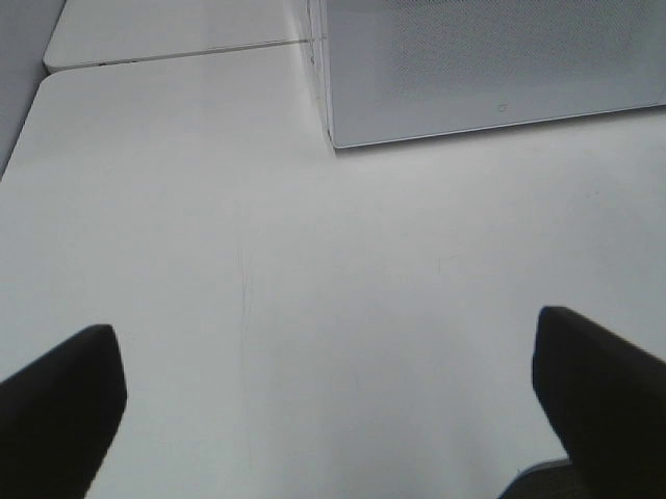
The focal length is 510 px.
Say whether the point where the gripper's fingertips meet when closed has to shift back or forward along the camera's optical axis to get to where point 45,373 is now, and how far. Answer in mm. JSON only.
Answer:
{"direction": "back", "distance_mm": 27}

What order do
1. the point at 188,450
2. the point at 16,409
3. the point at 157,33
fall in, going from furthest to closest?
the point at 157,33 → the point at 188,450 → the point at 16,409

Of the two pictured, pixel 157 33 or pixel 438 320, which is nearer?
pixel 438 320

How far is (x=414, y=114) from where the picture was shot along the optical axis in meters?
0.50

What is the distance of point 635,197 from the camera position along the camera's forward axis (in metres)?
0.47

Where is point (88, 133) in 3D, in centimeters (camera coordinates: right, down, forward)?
(-27.6, -10.6, 59.0)

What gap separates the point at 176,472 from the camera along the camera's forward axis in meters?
0.35

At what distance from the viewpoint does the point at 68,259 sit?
472mm

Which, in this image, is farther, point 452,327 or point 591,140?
point 591,140

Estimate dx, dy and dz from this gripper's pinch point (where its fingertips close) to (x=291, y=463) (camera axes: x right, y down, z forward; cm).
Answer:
(-2.6, 12.6, 22.4)

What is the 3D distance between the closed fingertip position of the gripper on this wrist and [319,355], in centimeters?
28.1

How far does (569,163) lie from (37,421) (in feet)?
1.68

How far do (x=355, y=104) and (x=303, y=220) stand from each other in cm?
11.8

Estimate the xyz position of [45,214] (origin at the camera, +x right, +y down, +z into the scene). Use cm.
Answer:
(-28.2, -1.2, 51.2)

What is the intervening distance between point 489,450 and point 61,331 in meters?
0.34

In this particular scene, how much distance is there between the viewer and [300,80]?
628 mm

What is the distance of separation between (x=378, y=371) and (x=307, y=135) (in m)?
0.28

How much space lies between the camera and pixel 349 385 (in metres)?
0.38

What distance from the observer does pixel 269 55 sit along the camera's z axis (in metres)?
0.67

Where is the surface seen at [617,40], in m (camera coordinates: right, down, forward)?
(0.254, -0.166, 0.460)

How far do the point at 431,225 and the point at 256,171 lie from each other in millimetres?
189

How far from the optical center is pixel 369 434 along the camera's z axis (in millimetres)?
353

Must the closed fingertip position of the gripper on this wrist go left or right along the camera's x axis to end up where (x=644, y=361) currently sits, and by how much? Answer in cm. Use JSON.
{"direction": "right", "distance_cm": 5.6}

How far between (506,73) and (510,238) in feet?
0.50

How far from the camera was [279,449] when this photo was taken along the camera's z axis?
0.35 m

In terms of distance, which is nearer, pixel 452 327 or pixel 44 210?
pixel 452 327

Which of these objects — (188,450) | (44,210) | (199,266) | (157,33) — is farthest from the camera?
(157,33)
